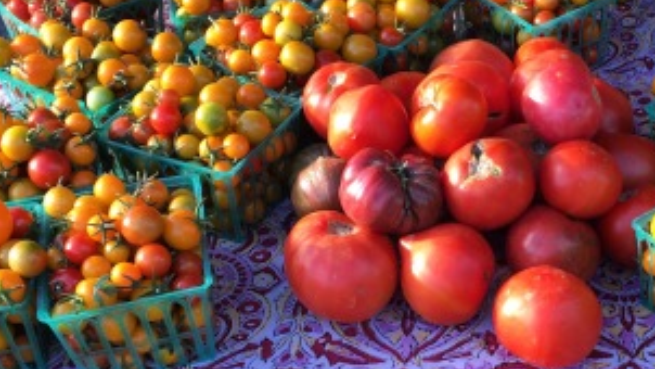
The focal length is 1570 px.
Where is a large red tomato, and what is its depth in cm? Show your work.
Position in the image: (547, 317)
Edges: (497, 294), (597, 341)
Size in pixels = √((597 - 497)² + (341 - 294)²) = 110 px
Physical size ≈ 7.0 cm
Distance from the camera = focal length × physical size / size in pixels = 1570 × 7.0 / 110 = 99.9 cm
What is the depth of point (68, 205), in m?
1.02
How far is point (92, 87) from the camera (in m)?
1.16
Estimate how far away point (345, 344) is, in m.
1.05
